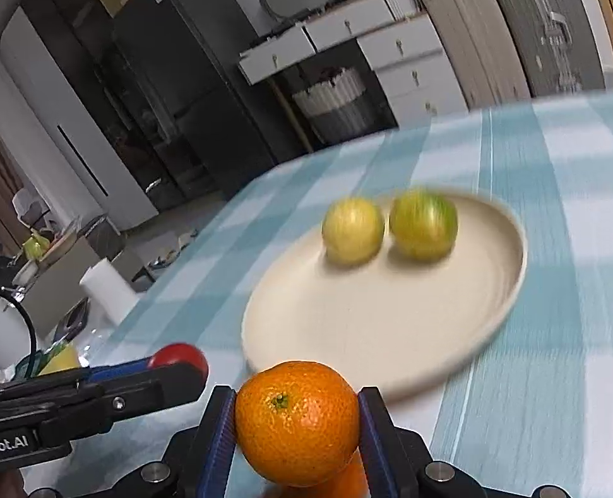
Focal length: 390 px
**Question:** Where in the image can you see an orange?
**Answer:** column 297, row 423

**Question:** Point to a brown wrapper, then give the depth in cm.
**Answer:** Can't see any brown wrapper

**Question:** From the camera, how far is the spot at pixel column 336, row 156?
**Answer:** About 59.3 centimeters

